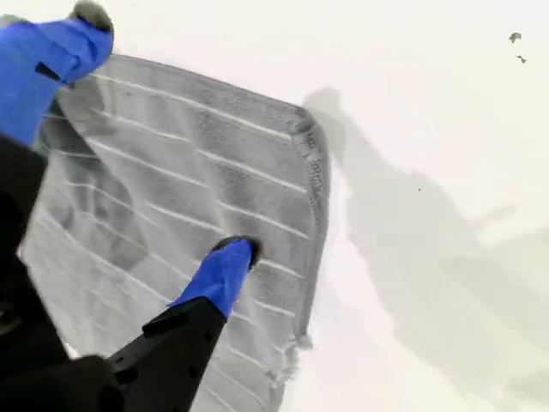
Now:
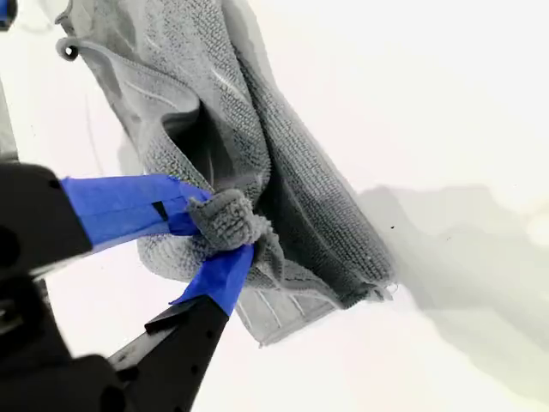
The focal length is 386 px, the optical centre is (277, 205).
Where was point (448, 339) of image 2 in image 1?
out of view
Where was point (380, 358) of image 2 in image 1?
out of view
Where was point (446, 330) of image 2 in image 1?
out of view
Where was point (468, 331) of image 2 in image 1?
out of view
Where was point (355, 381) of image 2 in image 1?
out of view
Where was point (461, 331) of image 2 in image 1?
out of view
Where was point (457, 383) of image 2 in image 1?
out of view
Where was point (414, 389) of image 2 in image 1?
out of view
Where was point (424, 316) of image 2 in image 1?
out of view
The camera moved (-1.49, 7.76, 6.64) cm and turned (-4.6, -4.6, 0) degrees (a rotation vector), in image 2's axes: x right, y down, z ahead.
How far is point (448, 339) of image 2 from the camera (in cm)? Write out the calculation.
In image 1: out of view, so can't triangulate
Depth ≈ 17.8 cm
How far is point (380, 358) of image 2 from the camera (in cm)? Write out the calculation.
In image 1: out of view, so can't triangulate
Depth ≈ 20.2 cm
